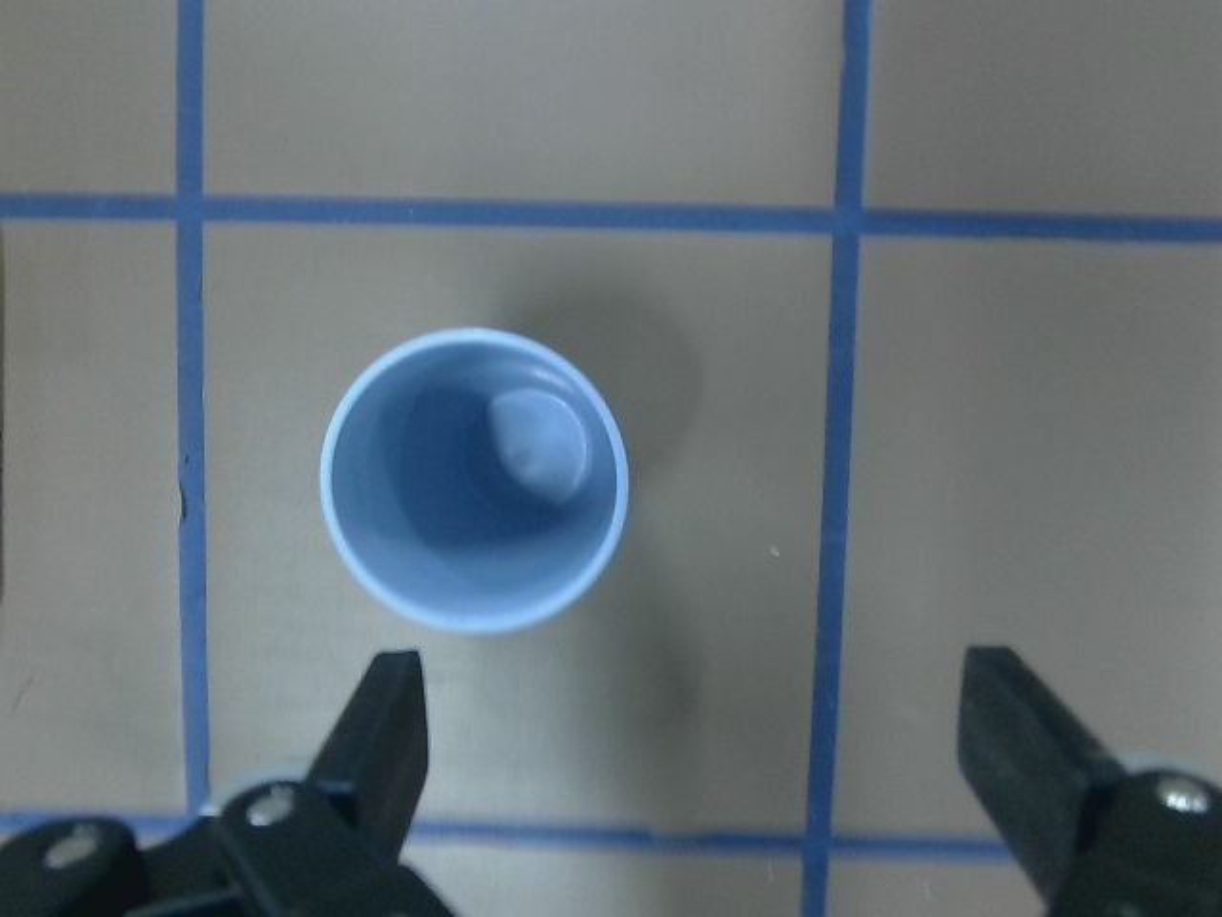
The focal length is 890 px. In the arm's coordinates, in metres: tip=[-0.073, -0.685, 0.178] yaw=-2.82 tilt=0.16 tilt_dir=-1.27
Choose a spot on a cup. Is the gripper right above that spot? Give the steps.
Cup: at (472, 476)
Spot straight below the gripper: (667, 538)
Error right in the image ≈ -0.072 m
Error up in the image ≈ 0.024 m
Image right, in the arm's axes = (cos(yaw), sin(yaw)) = (cos(-2.82), sin(-2.82)) = (-0.949, -0.316)
Image up, in the arm's axes = (-sin(yaw), cos(yaw)) = (0.316, -0.949)
Move = error right × image right + error up × image up = -0.072 × (-0.949, -0.316) + 0.024 × (0.316, -0.949) = (0.076, 0.000) m
New position = tip + move = (-0.073, -0.685) + (0.076, 0.000) = (0.003, -0.685) m
Distance to move = √(0.076² + 0.000²) = 0.076 m
Lined up (within 0.02 m)? 0.076 ≥ 0.02, so no
